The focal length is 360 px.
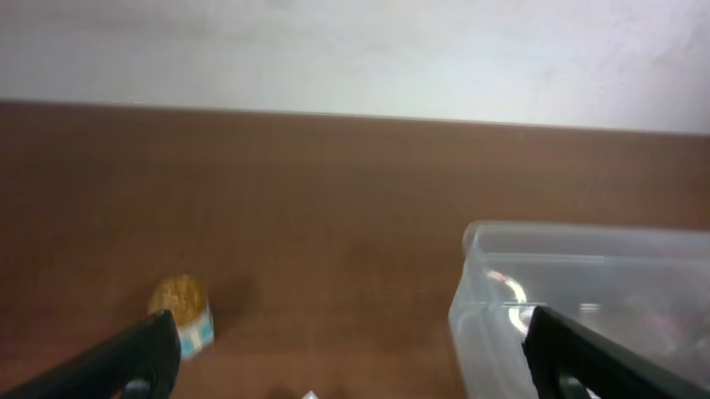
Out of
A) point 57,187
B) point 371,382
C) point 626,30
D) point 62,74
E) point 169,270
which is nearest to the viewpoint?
point 371,382

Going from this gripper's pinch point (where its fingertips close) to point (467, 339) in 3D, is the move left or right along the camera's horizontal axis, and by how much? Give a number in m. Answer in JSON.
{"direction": "right", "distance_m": 0.099}

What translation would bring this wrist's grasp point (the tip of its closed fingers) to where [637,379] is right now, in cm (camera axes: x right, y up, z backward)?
(4.8, 0.4, 3.5)

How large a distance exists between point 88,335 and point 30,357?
0.035 metres

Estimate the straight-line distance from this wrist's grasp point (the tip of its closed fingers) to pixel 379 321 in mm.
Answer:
239

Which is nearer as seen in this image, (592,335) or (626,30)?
(592,335)

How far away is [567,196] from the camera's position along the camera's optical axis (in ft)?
1.663

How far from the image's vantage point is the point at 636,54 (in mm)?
616

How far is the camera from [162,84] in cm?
56.3

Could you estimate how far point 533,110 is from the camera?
0.663 meters

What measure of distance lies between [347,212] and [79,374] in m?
0.371

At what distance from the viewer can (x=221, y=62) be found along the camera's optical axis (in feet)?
1.812

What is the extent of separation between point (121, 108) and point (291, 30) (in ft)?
0.962

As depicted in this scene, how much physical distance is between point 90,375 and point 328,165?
444 mm

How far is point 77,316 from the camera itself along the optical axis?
29.4cm

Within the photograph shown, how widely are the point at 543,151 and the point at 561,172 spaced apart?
0.059 meters

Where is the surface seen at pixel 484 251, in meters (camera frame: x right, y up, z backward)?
(0.098, -0.039, -0.276)

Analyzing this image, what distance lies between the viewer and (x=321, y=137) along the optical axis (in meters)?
0.554

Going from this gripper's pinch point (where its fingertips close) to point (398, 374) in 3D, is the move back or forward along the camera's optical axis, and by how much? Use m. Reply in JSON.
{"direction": "forward", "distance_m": 0.192}

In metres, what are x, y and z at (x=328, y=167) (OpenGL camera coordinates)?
(-0.038, 0.045, -0.496)

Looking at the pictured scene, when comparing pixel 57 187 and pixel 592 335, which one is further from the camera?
pixel 57 187

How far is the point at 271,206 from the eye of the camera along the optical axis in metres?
0.423

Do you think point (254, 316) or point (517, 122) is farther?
point (517, 122)

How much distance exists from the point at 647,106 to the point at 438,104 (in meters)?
0.415

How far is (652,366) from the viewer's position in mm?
64

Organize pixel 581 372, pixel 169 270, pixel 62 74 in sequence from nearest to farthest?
pixel 581 372 → pixel 169 270 → pixel 62 74

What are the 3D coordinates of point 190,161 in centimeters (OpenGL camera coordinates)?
(-21.9, 5.2, -47.3)
